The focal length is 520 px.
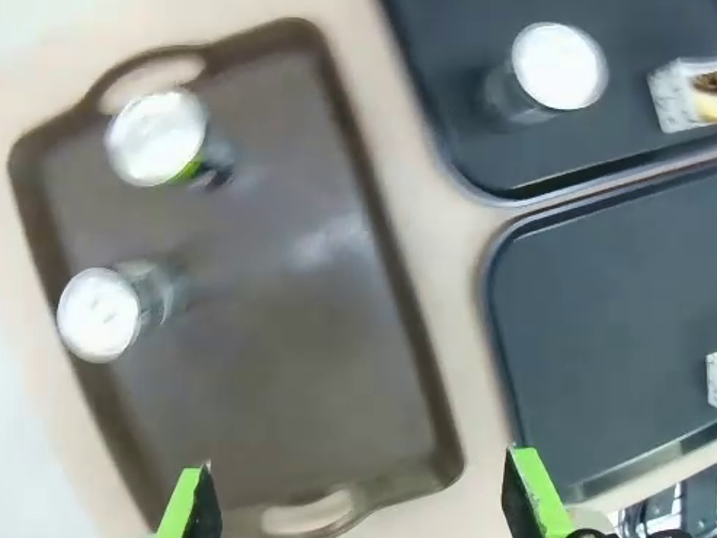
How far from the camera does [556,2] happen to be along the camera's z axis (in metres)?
0.376

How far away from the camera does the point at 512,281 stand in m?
0.405

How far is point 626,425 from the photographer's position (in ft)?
1.396

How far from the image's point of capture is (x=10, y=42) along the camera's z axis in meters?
0.368

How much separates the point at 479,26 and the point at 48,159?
36.4 centimetres

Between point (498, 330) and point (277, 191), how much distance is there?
0.671 ft

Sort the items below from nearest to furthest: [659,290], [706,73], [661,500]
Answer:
[706,73] < [659,290] < [661,500]

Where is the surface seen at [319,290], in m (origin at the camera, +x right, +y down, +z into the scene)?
(-0.030, 0.016, 0.400)

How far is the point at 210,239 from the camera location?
1.290 ft

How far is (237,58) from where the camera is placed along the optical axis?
1.227 feet

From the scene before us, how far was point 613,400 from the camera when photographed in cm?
42.2

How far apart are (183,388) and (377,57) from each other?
0.306 meters

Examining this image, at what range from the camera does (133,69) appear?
0.355 metres

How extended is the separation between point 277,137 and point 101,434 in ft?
0.923

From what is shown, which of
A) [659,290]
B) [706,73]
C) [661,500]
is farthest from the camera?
[661,500]

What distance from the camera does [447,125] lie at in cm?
38.8

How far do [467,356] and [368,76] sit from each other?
9.22 inches

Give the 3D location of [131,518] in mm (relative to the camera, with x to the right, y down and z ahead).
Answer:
(-218, 232, 426)

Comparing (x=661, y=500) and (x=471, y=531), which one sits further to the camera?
(x=661, y=500)

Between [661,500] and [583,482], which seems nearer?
[583,482]

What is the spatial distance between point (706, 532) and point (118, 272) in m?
0.848

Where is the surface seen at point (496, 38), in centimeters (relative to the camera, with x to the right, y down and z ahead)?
(10.7, -18.4, 38.0)
